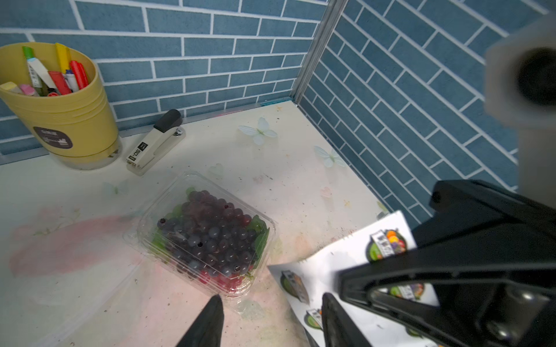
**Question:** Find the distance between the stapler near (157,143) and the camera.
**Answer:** 398 millimeters.

